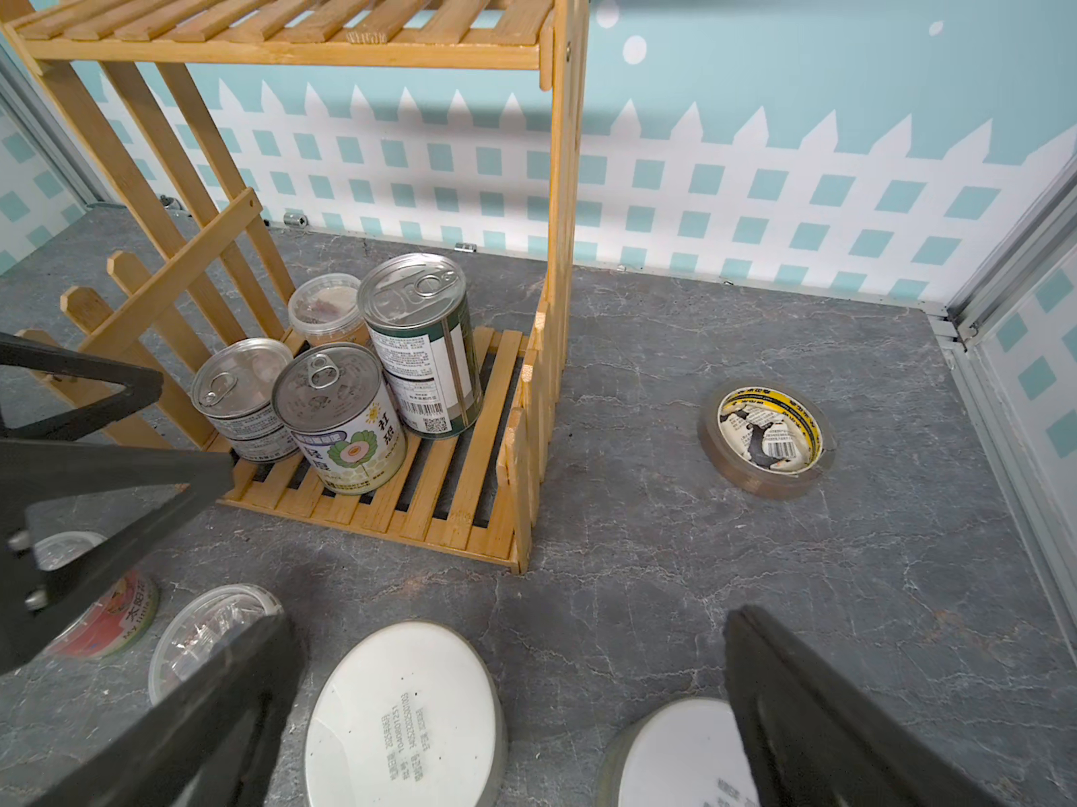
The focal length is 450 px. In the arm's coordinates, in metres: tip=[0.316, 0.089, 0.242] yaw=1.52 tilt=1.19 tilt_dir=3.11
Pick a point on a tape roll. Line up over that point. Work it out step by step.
Tape roll: pixel (759, 418)
Where the gripper would land: (527, 762)
Error right in the picture ≈ 0.206 m
Error up in the picture ≈ 0.223 m
Picture right, in the arm's axes = (cos(yaw), sin(yaw)) = (cos(1.52), sin(1.52)) = (0.051, 0.999)
Picture up, in the arm's axes = (-sin(yaw), cos(yaw)) = (-0.999, 0.051)
Move = error right × picture right + error up × picture up = 0.206 × (0.051, 0.999) + 0.223 × (-0.999, 0.051) = (-0.212, 0.217) m
Target = tip + move = (0.316, 0.089) + (-0.212, 0.217) = (0.104, 0.306) m
Length of the move = √((-0.212)² + 0.217²) = 0.303 m
Lined up to begin with (within 0.02 m)? 0.303 ≥ 0.02, so no
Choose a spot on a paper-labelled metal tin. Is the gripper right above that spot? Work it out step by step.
Paper-labelled metal tin: pixel (414, 306)
Where the gripper would land: (527, 762)
Error right in the picture ≈ -0.071 m
Error up in the picture ≈ 0.220 m
Picture right, in the arm's axes = (cos(yaw), sin(yaw)) = (cos(1.52), sin(1.52)) = (0.051, 0.999)
Picture up, in the arm's axes = (-sin(yaw), cos(yaw)) = (-0.999, 0.051)
Move = error right × picture right + error up × picture up = -0.071 × (0.051, 0.999) + 0.220 × (-0.999, 0.051) = (-0.223, -0.060) m
Target = tip + move = (0.316, 0.089) + (-0.223, -0.060) = (0.093, 0.029) m
Length of the move = √((-0.223)² + (-0.060)²) = 0.231 m
Lined up (within 0.02 m)? 0.231 ≥ 0.02, so no
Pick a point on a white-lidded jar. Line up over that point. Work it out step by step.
White-lidded jar: pixel (324, 312)
Where the gripper would land: (527, 762)
Error right in the picture ≈ -0.173 m
Error up in the picture ≈ 0.288 m
Picture right, in the arm's axes = (cos(yaw), sin(yaw)) = (cos(1.52), sin(1.52)) = (0.051, 0.999)
Picture up, in the arm's axes = (-sin(yaw), cos(yaw)) = (-0.999, 0.051)
Move = error right × picture right + error up × picture up = -0.173 × (0.051, 0.999) + 0.288 × (-0.999, 0.051) = (-0.297, -0.158) m
Target = tip + move = (0.316, 0.089) + (-0.297, -0.158) = (0.019, -0.069) m
Length of the move = √((-0.297)² + (-0.158)²) = 0.336 m
Lined up to begin with (within 0.02 m)? 0.336 ≥ 0.02, so no
